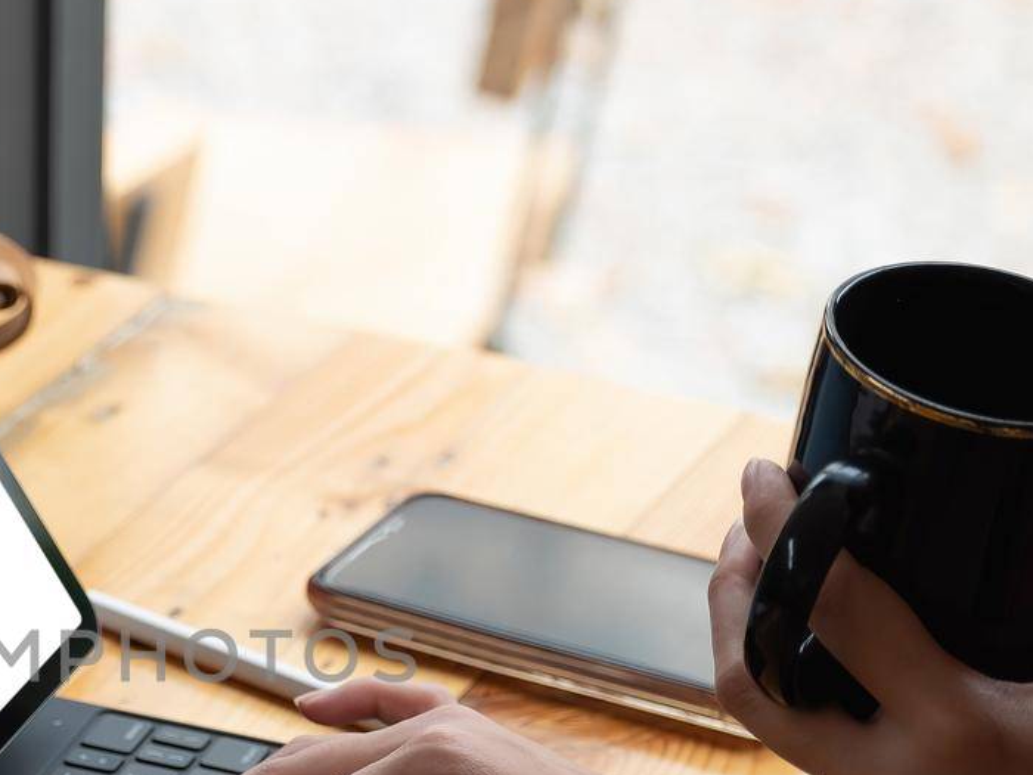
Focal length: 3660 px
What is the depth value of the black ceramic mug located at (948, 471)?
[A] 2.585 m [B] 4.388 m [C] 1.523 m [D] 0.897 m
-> D
